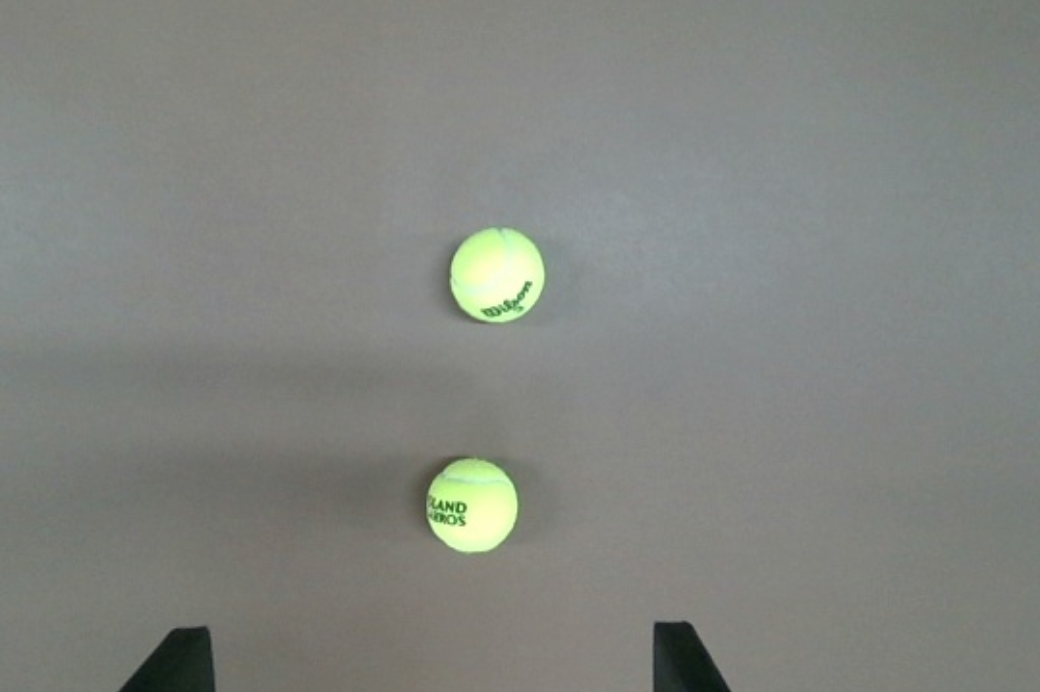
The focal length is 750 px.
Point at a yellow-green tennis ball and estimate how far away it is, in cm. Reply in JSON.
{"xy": [471, 496], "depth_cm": 53.4}
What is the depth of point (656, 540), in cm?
59.7
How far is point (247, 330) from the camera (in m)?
0.576
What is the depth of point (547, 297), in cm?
57.5
